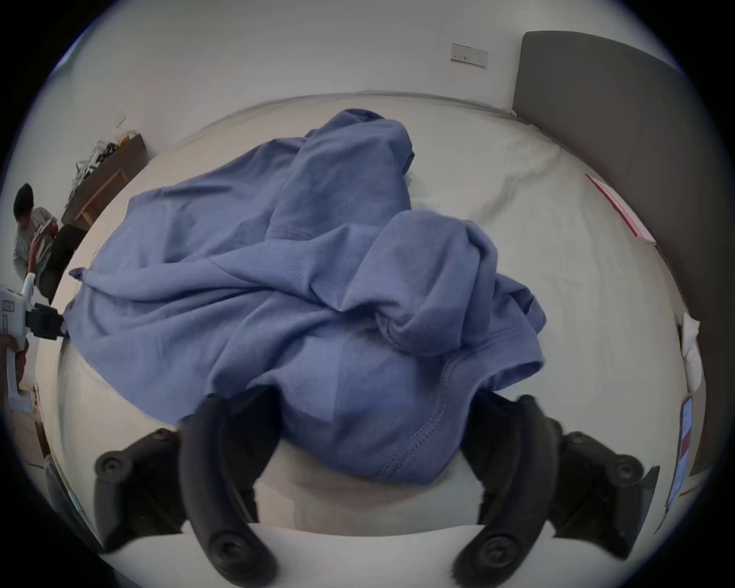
**How far into the scene is point (x=421, y=120), counting from the camera?**
Point (x=421, y=120) sits about 35.0 centimetres away.

**What is the direct line distance between point (x=421, y=120) and point (x=437, y=156)?**
About 22.2 centimetres, straight-line.

**Range to point (x=381, y=115)?**
Around 37.7 centimetres.

